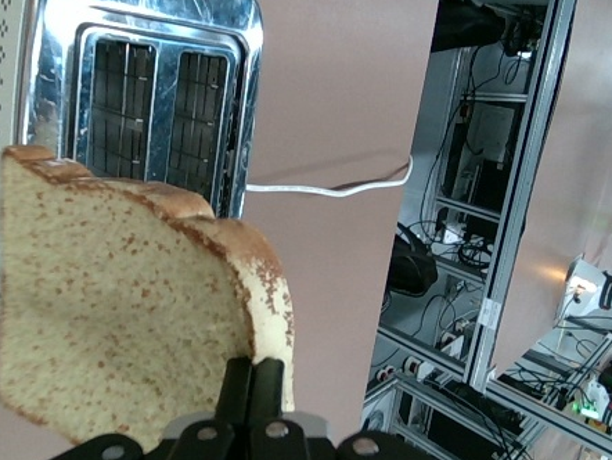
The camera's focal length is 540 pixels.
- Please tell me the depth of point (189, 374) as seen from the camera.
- 17.0 cm.
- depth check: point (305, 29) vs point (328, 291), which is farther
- Point (328, 291).
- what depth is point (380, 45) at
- 73.1 cm.
